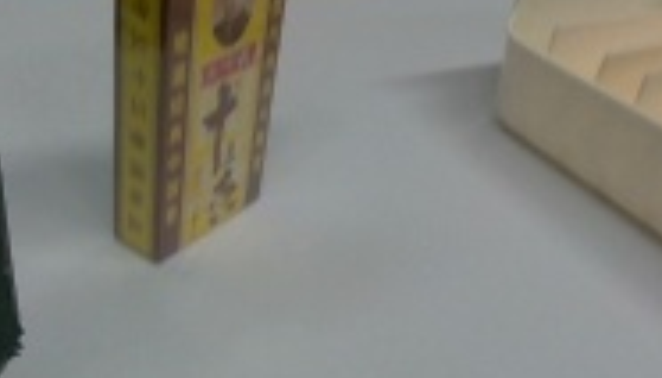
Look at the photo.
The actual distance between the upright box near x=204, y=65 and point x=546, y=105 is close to 174 millimetres.
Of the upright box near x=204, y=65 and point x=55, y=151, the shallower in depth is the upright box near x=204, y=65.
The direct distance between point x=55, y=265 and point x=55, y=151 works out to 75 millimetres.
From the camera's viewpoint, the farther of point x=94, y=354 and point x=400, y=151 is point x=400, y=151.
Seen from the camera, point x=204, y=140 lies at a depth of 269 millimetres.
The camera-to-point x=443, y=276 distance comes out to 295 millimetres.
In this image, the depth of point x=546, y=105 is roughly 355 millimetres.
